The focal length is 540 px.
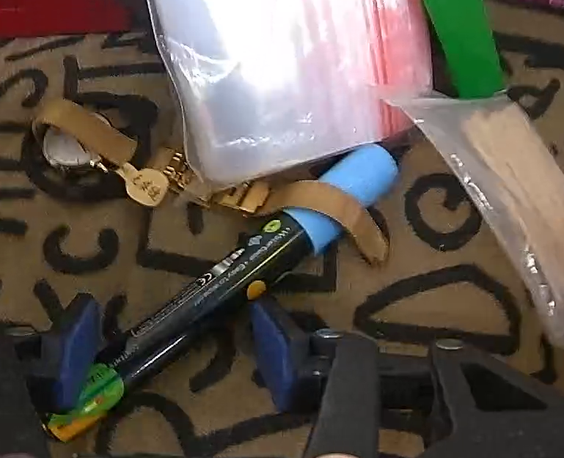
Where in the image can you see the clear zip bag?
[273, 17]

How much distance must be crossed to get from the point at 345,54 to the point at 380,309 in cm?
8.0

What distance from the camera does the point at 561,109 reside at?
0.673 ft

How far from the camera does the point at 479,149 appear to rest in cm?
16.8

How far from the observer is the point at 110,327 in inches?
6.34

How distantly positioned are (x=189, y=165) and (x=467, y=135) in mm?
92

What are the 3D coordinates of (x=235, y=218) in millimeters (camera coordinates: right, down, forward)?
(-15, -4, 180)

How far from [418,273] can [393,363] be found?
0.09 meters

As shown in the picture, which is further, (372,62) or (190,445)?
(372,62)

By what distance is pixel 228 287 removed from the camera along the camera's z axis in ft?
0.51

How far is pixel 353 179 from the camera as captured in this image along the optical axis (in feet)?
0.57

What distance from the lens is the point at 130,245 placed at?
17.3 cm

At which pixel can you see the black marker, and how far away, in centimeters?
[200, 289], 15.5 centimeters

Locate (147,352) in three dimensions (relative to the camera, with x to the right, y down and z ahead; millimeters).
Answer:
(-36, 35, 146)

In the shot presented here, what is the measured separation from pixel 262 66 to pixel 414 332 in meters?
0.09

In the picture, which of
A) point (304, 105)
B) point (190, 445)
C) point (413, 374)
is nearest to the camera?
point (413, 374)

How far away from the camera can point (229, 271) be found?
6.19 inches

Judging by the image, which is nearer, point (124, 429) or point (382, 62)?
point (124, 429)

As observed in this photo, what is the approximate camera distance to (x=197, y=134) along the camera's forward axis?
0.557ft
